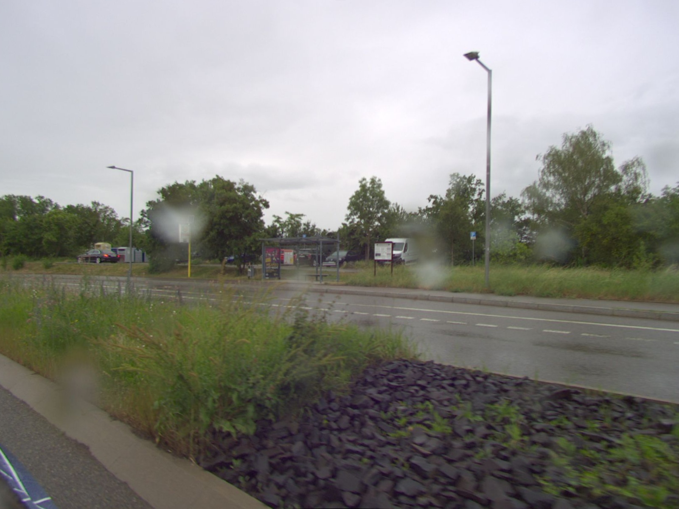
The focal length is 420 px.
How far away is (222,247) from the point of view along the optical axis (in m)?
28.1

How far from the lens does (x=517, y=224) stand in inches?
2218

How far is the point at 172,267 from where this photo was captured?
33.1 metres

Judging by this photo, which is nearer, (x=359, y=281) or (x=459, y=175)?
(x=359, y=281)

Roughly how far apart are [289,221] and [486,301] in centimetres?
3526

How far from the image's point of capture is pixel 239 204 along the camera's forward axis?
2739 centimetres

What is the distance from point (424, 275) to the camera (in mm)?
21041

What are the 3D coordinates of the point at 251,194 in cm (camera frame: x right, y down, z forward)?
(-592, -391, 2833)

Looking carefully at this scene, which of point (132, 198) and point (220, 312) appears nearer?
point (220, 312)

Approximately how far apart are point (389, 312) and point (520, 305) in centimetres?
400

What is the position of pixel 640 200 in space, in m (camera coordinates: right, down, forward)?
(20.09, -3.49, 28.09)

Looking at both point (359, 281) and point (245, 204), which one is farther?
point (245, 204)

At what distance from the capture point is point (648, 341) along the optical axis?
23.8 feet

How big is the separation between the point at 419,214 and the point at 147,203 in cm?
3993

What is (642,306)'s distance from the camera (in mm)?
11082

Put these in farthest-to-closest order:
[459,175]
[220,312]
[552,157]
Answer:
1. [459,175]
2. [552,157]
3. [220,312]

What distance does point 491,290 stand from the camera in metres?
15.4

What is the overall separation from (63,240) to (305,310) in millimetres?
51815

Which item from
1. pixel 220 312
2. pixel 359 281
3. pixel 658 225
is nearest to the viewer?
pixel 220 312

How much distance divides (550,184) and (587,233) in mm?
6557

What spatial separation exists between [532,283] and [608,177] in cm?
2325

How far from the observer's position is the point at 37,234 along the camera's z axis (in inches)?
2091

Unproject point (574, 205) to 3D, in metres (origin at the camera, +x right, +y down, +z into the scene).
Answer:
(19.55, -3.99, 35.00)
